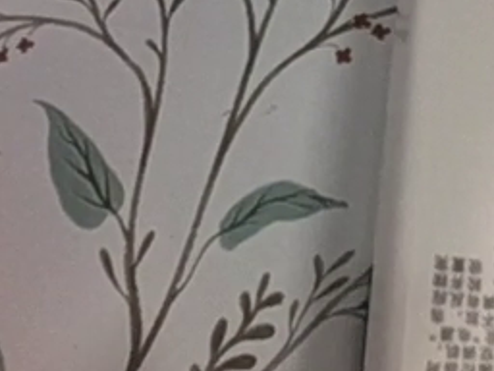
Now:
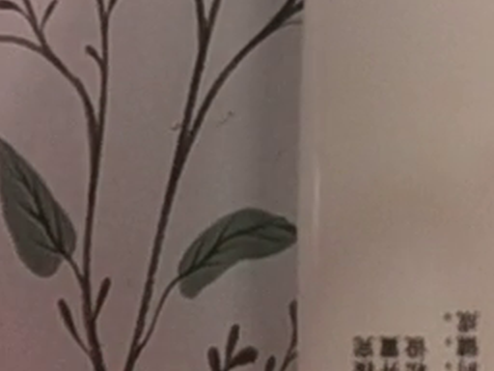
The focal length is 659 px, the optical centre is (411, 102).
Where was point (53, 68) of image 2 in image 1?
[112, 53]
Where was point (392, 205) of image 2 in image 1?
[437, 159]
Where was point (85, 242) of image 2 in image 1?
[133, 200]
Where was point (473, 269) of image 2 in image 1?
[489, 206]
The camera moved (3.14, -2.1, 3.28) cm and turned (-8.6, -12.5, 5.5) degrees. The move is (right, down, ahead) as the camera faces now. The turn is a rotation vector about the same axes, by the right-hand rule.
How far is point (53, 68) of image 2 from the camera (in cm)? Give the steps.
Match in image 1: (112, 53)
Lens distortion: too large to triangulate
Estimated depth ≈ 11.5 cm
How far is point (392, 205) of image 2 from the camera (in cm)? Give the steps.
Match in image 1: (437, 159)
Lens distortion: small
With the camera's turn undone = (437, 159) rotated by (8.6, 12.5, -5.5) degrees = (585, 50)
Disparity in x = 585 - 392 = 193 px
Pixels from centre = 585 - 411 = 174 px
Depth = (focal length × move right - pixels from centre × move ahead) / disparity = (659 × 3.14 - 174 × 3.28) / 193 = (2069.26 - 570.72) / 193 = 1498.54 / 193 = 7.8 cm
